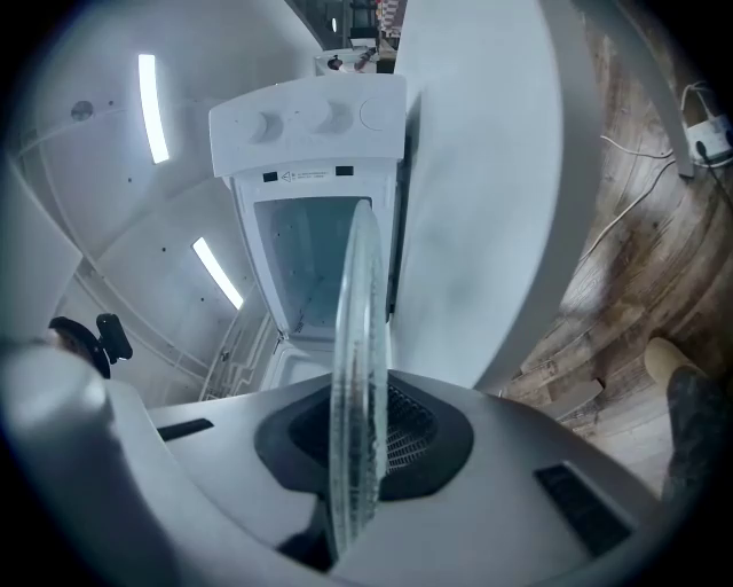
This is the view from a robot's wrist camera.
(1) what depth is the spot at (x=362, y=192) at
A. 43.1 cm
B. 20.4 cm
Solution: B
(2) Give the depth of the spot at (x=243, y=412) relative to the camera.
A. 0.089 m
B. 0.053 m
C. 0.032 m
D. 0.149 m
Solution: B
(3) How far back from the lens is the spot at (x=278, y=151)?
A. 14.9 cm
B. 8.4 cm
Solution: A
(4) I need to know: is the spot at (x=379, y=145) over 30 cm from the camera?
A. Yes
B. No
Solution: B
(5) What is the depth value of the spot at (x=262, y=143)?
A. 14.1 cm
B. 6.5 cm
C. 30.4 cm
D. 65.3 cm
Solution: A
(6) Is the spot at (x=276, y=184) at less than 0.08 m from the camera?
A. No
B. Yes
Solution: A
